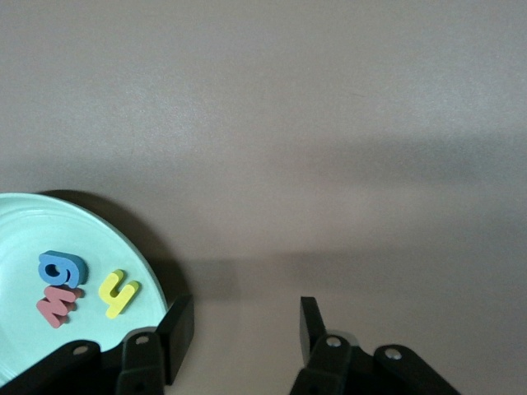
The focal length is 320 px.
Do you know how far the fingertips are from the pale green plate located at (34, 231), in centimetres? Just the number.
18.8
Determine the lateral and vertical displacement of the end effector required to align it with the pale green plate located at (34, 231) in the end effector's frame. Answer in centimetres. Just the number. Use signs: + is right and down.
(-16.7, -3.2)
